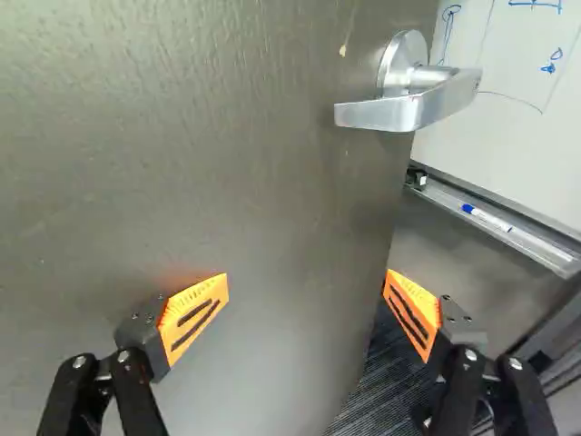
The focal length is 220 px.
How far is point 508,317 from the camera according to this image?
692 millimetres

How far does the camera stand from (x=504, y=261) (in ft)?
2.170

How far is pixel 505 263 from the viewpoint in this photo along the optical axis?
0.661 meters

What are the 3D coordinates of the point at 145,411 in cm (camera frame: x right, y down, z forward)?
(-5.8, 7.1, 8.1)

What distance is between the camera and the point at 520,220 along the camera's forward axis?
0.497 meters

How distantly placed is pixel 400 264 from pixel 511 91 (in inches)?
32.81

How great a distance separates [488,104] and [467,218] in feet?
0.883

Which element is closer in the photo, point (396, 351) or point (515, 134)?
point (515, 134)

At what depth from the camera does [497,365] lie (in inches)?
4.03

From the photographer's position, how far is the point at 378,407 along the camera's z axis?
780mm

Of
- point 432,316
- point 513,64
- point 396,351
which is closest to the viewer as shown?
point 432,316

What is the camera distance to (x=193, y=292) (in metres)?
0.148

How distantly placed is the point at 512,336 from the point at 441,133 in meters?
0.701

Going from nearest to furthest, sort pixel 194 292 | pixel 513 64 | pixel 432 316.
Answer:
pixel 432 316 < pixel 194 292 < pixel 513 64

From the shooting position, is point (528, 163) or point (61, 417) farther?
point (528, 163)

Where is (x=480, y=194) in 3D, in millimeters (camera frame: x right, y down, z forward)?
(473, -83, 557)

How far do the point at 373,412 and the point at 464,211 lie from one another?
756 millimetres

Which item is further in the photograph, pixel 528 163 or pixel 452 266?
pixel 452 266

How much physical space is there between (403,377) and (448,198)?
2.342 ft

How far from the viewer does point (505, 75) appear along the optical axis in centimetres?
44.6

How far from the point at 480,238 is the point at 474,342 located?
78.7cm

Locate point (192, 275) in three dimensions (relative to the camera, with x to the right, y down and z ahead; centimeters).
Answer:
(-10.2, 4.7, 20.8)

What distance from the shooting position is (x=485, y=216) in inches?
21.37
